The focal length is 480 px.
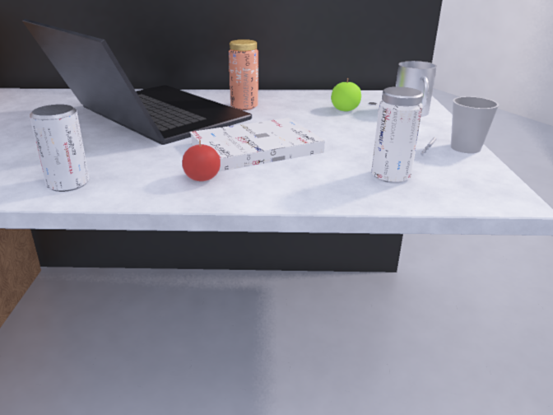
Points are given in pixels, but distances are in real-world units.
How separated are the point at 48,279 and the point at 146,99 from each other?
2.466ft

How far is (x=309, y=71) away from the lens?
4.221ft

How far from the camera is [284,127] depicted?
0.94 meters

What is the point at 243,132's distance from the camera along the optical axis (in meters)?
0.92

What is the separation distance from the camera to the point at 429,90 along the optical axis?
106.6 centimetres

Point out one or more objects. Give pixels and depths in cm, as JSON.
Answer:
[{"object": "can", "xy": [60, 146], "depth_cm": 70.0}, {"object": "laptop", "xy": [118, 95], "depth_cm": 88.7}, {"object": "jar", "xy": [397, 134], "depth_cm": 73.8}]

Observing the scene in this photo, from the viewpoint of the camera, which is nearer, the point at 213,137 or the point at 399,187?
the point at 399,187

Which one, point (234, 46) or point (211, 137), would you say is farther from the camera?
point (234, 46)

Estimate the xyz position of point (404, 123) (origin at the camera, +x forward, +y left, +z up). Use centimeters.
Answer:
(72.9, -19.1, 12.6)

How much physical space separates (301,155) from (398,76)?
1.175 ft

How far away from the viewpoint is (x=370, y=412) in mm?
1119

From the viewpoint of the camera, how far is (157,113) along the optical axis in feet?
3.45

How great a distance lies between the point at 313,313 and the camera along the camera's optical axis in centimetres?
141.5

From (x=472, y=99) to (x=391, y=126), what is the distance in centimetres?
27.3

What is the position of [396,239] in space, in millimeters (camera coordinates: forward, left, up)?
(1540, -378, -100)

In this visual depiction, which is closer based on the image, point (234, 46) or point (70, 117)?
point (70, 117)

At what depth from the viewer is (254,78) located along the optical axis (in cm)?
108.9

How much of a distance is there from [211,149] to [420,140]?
0.43 metres
